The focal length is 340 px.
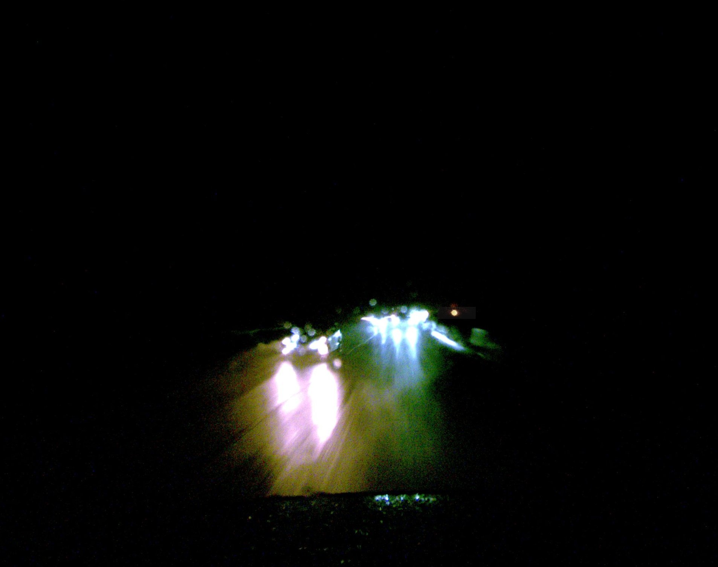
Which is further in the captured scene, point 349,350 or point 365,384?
point 349,350

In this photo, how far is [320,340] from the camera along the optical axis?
12.6m

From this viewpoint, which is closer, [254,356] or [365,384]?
[365,384]

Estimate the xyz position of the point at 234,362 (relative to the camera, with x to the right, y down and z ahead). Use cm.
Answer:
(-496, 317, 1404)

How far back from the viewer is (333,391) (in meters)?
7.59

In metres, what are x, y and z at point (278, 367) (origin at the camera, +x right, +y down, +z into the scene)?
(-2.77, 2.88, 11.92)

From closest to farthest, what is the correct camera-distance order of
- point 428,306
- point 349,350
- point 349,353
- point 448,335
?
point 428,306
point 349,353
point 349,350
point 448,335

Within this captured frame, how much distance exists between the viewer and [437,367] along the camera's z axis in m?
10.1

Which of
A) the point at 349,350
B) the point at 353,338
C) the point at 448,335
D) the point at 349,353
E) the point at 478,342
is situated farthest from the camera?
the point at 353,338

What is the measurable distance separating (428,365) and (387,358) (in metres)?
2.47

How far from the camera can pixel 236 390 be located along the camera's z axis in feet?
27.5

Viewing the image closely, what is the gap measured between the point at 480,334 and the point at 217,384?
8.78 m

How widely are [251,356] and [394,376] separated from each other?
28.7ft

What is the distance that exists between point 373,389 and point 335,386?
1.10 metres

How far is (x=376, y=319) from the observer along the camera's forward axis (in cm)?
5035

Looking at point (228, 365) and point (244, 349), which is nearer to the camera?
point (228, 365)

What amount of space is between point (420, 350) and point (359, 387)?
7.89 meters

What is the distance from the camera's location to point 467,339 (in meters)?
14.7

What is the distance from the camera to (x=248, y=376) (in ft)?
33.5

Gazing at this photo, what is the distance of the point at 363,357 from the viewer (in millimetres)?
13363

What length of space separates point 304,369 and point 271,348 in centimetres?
818

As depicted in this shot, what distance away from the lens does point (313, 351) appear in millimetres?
12387

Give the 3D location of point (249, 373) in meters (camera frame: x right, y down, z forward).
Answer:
(-3.37, 2.79, 10.78)
